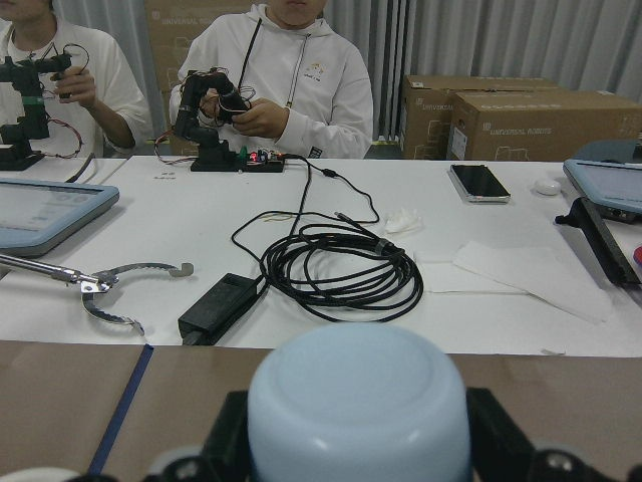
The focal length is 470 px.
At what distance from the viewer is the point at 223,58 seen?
4.345 ft

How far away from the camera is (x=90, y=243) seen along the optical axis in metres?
0.743

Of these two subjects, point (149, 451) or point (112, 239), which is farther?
point (112, 239)

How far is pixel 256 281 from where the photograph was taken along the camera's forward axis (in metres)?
0.621

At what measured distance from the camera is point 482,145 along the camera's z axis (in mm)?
2439

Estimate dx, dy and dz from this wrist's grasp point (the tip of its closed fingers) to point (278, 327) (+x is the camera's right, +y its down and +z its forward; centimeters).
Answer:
(-6.7, 5.0, 41.7)

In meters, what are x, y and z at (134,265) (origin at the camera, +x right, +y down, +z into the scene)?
(-0.268, 0.035, 0.665)

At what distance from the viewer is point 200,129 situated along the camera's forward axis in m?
0.996

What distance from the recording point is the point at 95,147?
53.86 inches

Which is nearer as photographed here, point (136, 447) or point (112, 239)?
point (136, 447)

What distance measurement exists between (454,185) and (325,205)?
276 millimetres

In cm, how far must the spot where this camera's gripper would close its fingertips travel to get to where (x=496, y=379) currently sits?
29.1

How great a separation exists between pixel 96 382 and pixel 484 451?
36.9 centimetres

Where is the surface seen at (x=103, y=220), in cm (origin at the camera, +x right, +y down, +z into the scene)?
(-38.0, -3.6, 80.9)

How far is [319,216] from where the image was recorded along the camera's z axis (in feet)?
2.714

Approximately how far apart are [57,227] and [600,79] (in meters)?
3.466

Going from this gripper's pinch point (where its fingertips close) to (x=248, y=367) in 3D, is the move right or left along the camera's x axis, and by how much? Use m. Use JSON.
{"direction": "left", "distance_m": 0.079}

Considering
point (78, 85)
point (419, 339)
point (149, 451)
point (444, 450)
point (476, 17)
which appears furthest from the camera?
point (476, 17)

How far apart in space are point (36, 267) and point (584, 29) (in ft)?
11.199

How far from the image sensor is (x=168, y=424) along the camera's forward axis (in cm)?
36.7

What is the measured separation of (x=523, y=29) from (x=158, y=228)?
9.848ft

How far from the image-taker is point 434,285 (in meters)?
0.649

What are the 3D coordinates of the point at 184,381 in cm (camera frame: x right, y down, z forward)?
(-12.1, 12.1, 40.5)

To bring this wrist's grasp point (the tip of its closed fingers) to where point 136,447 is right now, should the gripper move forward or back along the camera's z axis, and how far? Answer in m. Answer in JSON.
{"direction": "forward", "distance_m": 0.190}

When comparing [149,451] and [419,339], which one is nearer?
[419,339]

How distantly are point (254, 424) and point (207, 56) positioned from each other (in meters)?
1.399

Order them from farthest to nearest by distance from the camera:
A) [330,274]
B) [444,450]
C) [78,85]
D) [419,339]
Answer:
[78,85], [330,274], [419,339], [444,450]
